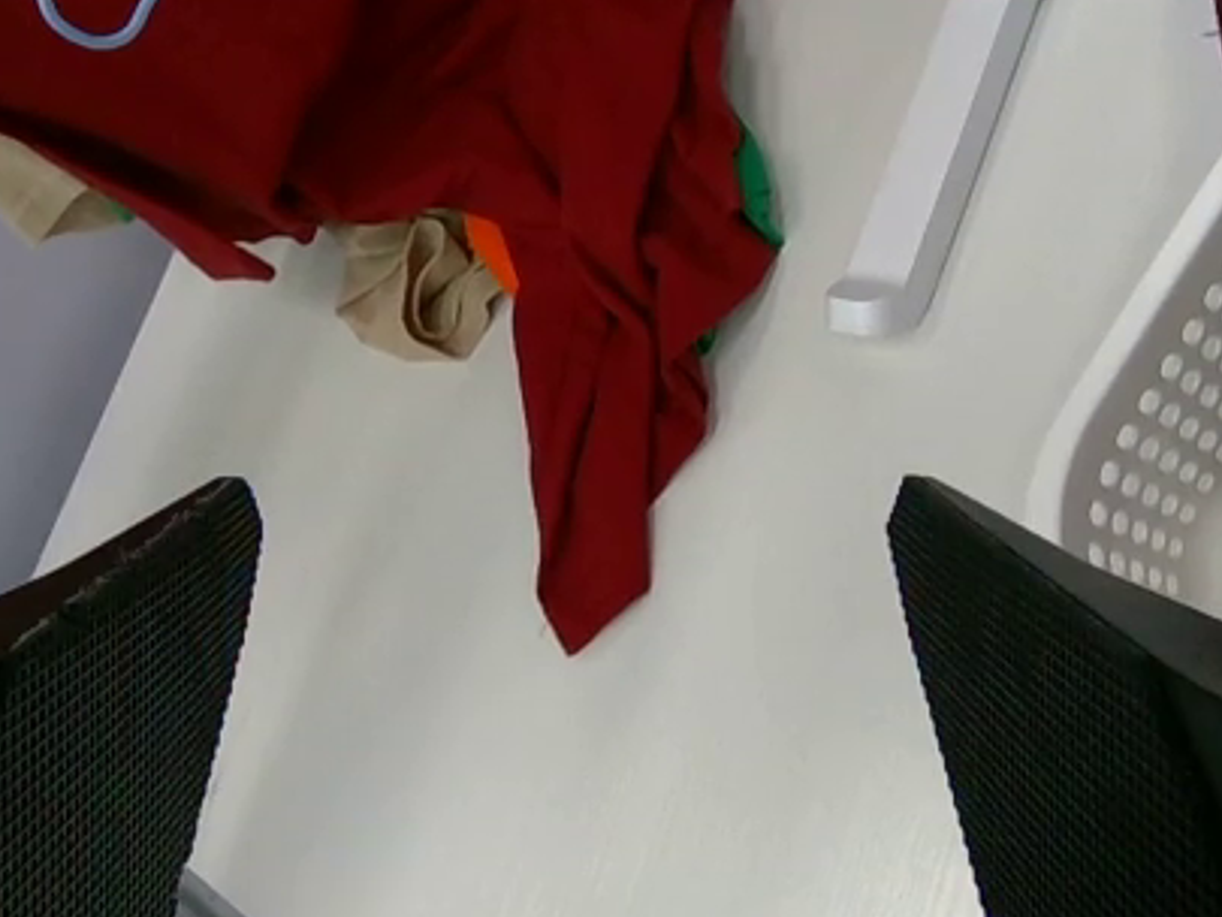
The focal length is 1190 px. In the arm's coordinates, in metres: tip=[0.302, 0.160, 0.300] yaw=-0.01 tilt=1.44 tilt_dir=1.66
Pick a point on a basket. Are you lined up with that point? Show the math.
Basket: at (1136, 484)
Spot straight below the gripper: (1175, 807)
Offset right in the picture ≈ 0.021 m (measured parallel to the ground, though from here the point appears left of the landing spot)
Offset up in the picture ≈ 0.081 m
Picture right, in the arm's axes = (cos(yaw), sin(yaw)) = (cos(-0.01), sin(-0.01)) = (1.000, -0.010)
Picture up, in the arm's axes = (-sin(yaw), cos(yaw)) = (0.010, 1.000)
Move = offset right × picture right + offset up × picture up = 0.021 × (1.000, -0.010) + 0.081 × (0.010, 1.000) = (0.022, 0.081) m
Goal = tip + move = (0.302, 0.160) + (0.022, 0.081) = (0.324, 0.241) m
Distance to move = √(0.022² + 0.081²) = 0.084 m
Lined up (within 0.02 m)? 0.084 ≥ 0.02, so no
